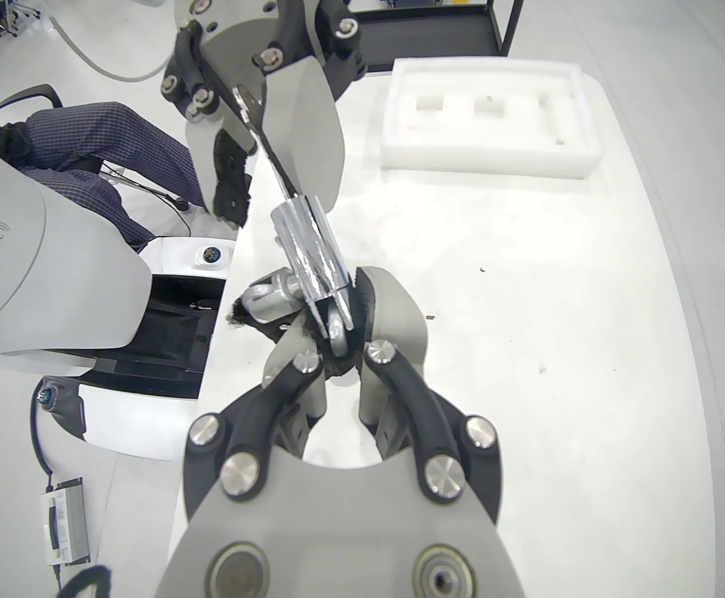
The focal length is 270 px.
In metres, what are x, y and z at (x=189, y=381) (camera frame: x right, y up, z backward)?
(-0.429, -0.247, -0.722)

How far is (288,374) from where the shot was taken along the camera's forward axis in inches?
3.30

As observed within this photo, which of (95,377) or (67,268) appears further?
(95,377)

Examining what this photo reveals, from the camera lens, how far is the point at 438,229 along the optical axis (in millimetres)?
375

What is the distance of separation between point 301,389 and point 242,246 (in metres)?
0.38

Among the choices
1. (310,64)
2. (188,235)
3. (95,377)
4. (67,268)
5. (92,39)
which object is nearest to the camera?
(310,64)

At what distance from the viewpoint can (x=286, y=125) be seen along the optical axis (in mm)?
91

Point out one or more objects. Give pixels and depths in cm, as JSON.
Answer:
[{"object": "chrome cylinder", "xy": [308, 256], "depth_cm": 9.7}]

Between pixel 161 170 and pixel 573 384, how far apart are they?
129.1cm

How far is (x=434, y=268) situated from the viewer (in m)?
0.36

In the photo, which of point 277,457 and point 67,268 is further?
point 67,268

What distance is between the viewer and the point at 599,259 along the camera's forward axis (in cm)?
32.4

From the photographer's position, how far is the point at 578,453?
262 millimetres

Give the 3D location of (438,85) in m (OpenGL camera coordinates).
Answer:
(0.146, 0.332, -0.420)

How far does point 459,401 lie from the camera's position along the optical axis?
0.30 m

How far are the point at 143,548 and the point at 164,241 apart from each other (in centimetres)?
100.9

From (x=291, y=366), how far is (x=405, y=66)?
53.9 centimetres

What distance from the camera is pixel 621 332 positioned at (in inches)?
11.51
